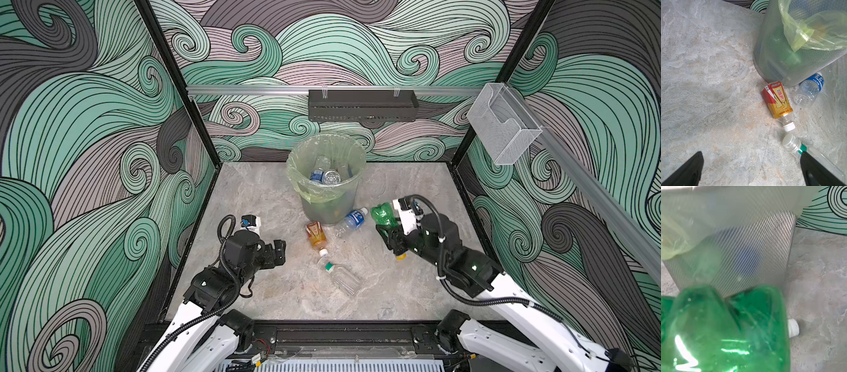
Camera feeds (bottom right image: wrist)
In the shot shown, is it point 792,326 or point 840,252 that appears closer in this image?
point 792,326

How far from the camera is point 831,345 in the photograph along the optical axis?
38.2cm

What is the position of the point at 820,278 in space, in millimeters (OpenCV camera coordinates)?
(143, 3, 486)

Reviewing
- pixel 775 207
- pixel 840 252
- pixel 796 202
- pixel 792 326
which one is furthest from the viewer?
pixel 840 252

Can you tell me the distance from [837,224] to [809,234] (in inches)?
2.99

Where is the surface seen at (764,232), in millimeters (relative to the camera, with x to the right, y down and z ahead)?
(11, -50, 253)

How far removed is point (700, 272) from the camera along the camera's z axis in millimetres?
267

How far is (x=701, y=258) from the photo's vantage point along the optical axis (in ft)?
0.799

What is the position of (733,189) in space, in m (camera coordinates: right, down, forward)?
(-0.019, -0.071, 0.187)

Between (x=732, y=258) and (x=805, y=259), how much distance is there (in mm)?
310

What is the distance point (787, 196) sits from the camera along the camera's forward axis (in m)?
0.232

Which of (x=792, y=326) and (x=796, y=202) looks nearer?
(x=796, y=202)

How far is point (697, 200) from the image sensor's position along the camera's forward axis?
185 mm

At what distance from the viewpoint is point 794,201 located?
253mm

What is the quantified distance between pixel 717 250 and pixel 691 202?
0.064 m

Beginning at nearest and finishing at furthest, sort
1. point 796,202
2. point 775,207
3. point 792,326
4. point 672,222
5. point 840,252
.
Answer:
point 672,222 → point 775,207 → point 796,202 → point 792,326 → point 840,252

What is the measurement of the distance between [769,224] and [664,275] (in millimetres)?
371

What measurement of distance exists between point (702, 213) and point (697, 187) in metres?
0.023

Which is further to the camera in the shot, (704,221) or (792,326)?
(792,326)

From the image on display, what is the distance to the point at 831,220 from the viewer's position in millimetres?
598

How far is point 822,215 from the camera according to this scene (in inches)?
23.68

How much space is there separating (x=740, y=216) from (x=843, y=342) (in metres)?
0.294

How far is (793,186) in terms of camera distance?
23.0 centimetres
